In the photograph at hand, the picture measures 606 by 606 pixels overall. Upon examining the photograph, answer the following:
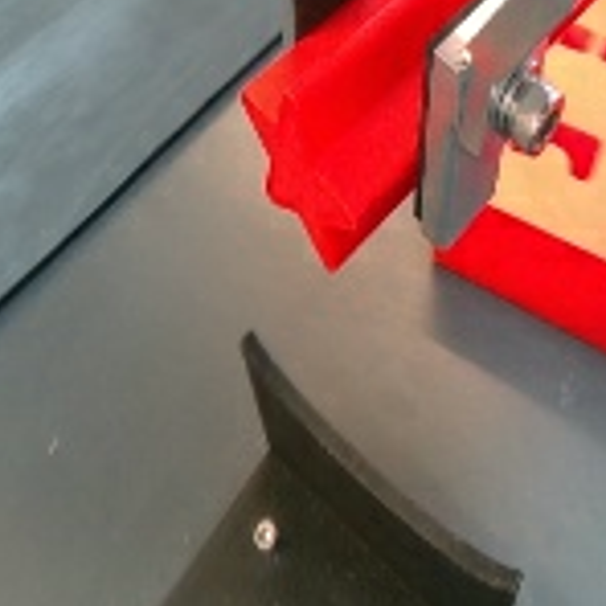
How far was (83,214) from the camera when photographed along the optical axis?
15.23 inches

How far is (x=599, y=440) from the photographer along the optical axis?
29.0 cm

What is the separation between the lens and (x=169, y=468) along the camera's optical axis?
314 millimetres

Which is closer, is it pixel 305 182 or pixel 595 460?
pixel 305 182

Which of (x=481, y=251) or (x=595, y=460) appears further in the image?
(x=481, y=251)

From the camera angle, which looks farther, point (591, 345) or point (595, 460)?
point (591, 345)

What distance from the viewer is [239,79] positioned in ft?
1.441

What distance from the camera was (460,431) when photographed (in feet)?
0.990

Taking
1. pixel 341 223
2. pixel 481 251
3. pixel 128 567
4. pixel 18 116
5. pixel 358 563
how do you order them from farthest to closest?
pixel 18 116 → pixel 481 251 → pixel 128 567 → pixel 358 563 → pixel 341 223

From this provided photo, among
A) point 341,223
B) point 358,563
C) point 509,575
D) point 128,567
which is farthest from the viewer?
point 128,567

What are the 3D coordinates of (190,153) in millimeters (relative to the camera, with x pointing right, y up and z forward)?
(-71, 72, 412)

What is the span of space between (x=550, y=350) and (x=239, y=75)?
0.250 metres

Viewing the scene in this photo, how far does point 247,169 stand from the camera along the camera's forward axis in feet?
1.307

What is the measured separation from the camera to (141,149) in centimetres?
40.2

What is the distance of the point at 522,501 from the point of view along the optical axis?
283 mm

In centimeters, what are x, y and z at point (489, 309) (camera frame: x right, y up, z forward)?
(9.8, -0.2, 33.0)

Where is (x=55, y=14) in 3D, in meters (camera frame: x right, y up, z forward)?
(-0.147, 0.129, 0.386)

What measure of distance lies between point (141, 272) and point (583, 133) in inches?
9.73

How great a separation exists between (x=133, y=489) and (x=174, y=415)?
0.106 feet

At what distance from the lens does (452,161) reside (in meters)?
0.124

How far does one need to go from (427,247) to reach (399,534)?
0.148m

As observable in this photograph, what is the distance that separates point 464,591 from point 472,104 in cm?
15.3

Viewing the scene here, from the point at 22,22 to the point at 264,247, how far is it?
173 mm
